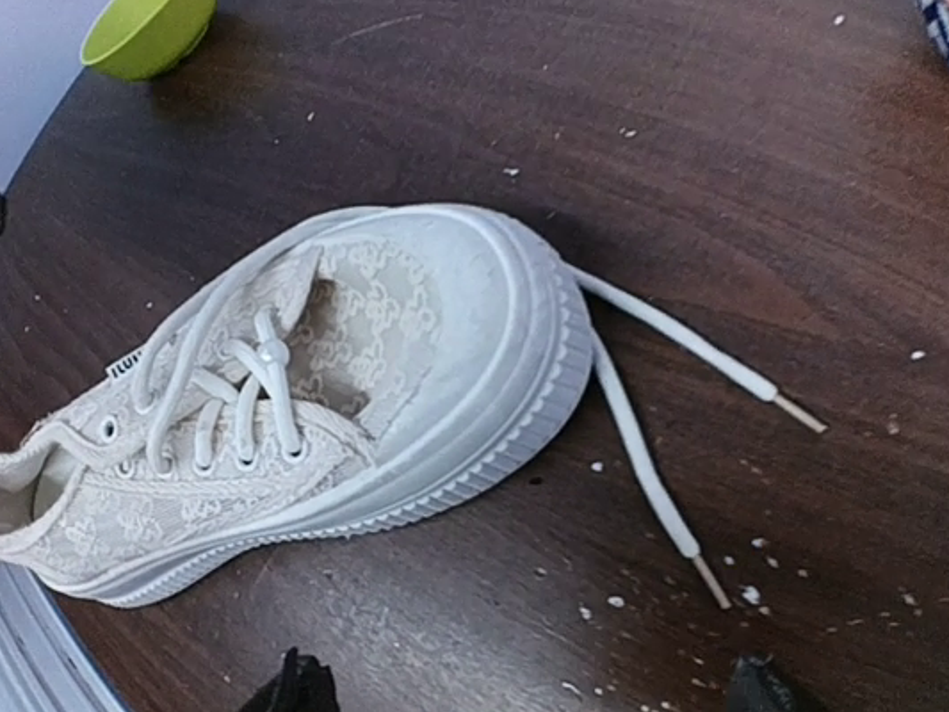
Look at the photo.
(1) Is it true that the sole is more than 0.04 m off the gripper's pointing axis?
Solution: Nope
(2) Against the shoe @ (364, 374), is the green bowl @ (155, 22) down or up in the picture?
Solution: Up
(3) For the green bowl @ (155, 22) to end up horizontally centred in the image, which way sideways does it need to move?
Solution: Right
(4) From the shoe, is the gripper toward the right or left edge of the image?
Solution: Right
(5) Look at the green bowl @ (155, 22). Is the sole closer to the camera than that, or farther?
Solution: Closer
(6) Measured from the camera, is the green bowl @ (155, 22) closer or farther than the shoe?
Solution: Farther
